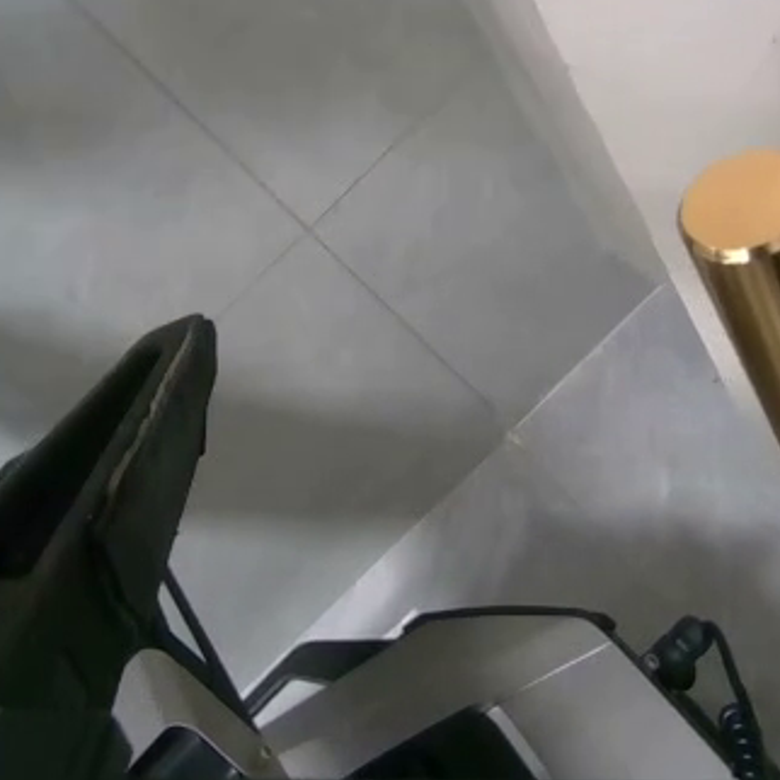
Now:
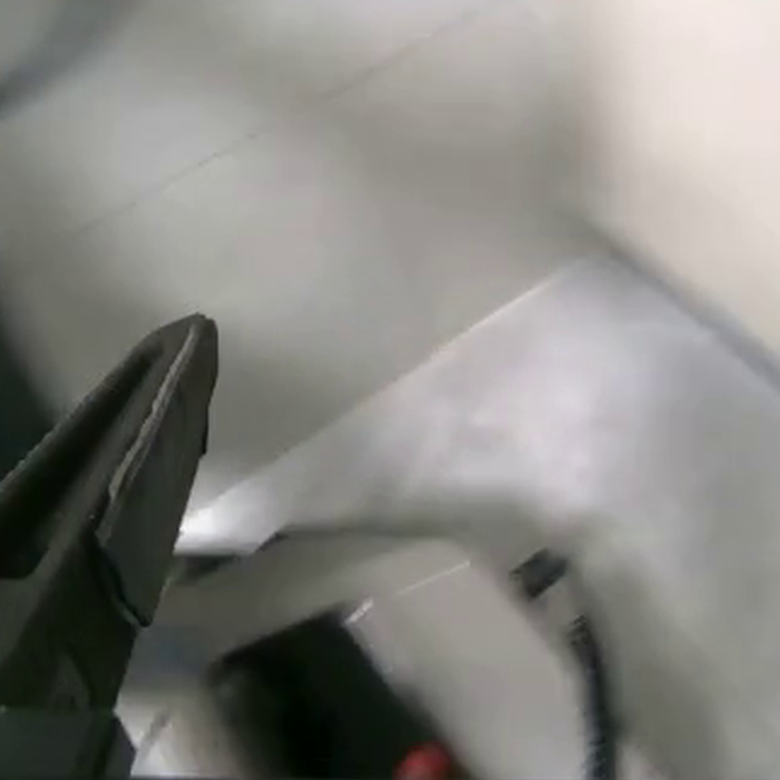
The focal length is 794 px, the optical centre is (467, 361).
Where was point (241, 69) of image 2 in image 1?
[250, 224]
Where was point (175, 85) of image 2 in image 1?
[190, 259]
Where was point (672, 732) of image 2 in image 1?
out of view
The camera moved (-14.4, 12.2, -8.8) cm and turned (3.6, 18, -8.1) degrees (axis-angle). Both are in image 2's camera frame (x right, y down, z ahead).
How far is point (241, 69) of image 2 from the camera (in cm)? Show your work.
Same point in image 1: (250, 224)
Lens distortion: small
Without the rotation = (250, 224) rotated by (-3.6, -18, 8.1) degrees = (-26, 206)
Shift in x = -26 - 241 = -267 px
Pixels from centre = -26 - 467 = -493 px
Depth = (focal length · move right - pixels from centre · move ahead) / shift = (794 · (-14.4) - (-493) · (-8.8)) / (-267) = (-11433.6 - 4338.4) / (-267) = -15772 / (-267) = 59.1 cm
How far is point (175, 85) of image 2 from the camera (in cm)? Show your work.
Same point in image 1: (190, 259)
Lens distortion: small
Without the rotation = (190, 259) rotated by (-3.6, -18, 8.1) degrees = (-113, 232)
Shift in x = -113 - 175 = -288 px
Pixels from centre = -113 - 467 = -580 px
Depth = (focal length · move right - pixels from centre · move ahead) / shift = (794 · (-14.4) - (-580) · (-8.8)) / (-288) = (-11433.6 - 5104) / (-288) = -16537.6 / (-288) = 57.4 cm
